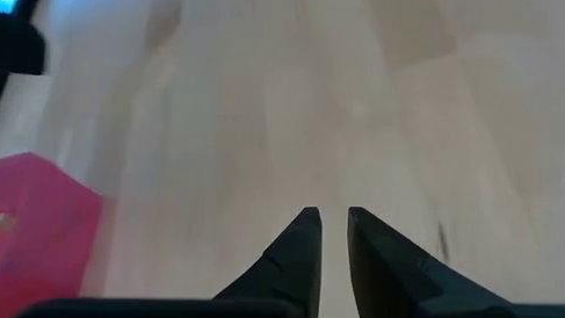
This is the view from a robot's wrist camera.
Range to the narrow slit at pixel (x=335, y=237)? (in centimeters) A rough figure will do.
Maybe 23 cm.
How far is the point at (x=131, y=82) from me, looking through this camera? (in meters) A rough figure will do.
0.40 m, roughly.
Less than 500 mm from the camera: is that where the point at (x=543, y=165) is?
yep
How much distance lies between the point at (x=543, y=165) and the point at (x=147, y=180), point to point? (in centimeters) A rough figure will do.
About 29 cm apart.
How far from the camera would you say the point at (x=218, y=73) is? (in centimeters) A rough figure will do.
Depth: 35 cm.
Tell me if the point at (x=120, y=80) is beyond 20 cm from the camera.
yep
